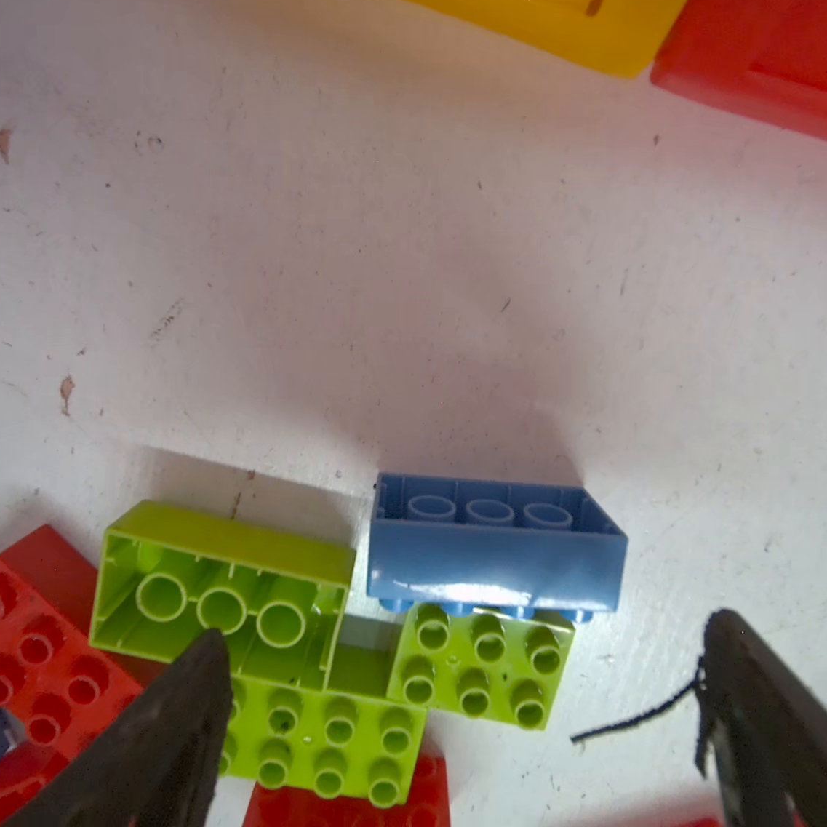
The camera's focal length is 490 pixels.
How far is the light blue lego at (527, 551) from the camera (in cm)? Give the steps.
True span ≈ 6.3 cm
Endpoints: (369, 540), (624, 559)
Apparent span = sqrt((624 - 369)^2 + (559 - 540)^2) = 256 px
Depth = focal length * true span / apparent span = 490 * 6.3 / 256 = 12.1 cm
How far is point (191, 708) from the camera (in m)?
0.079
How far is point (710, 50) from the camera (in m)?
0.098
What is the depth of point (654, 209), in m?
0.138
